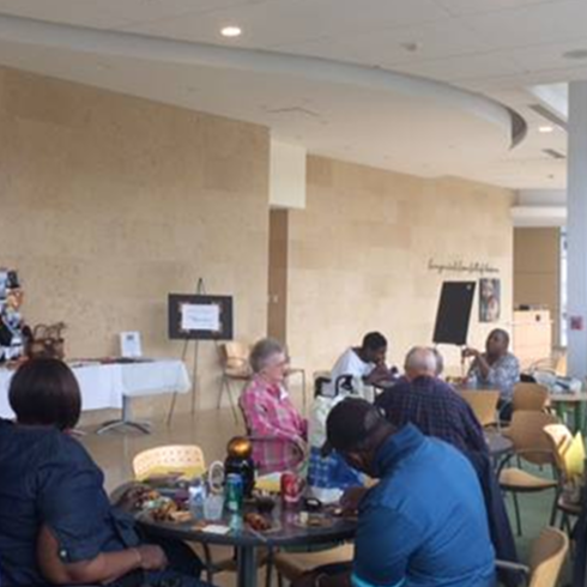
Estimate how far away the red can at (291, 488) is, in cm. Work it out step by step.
Edge pixels: (290, 471), (289, 505)
Physical size ~ 12.2 cm
Size in the image = sqrt((290 - 289)**2 + (505 - 471)**2) = 34 px
Focal length ~ 890 px
Distance = focal length * physical size / size in the image = 890 * 12.2 / 34 = 319.4 cm
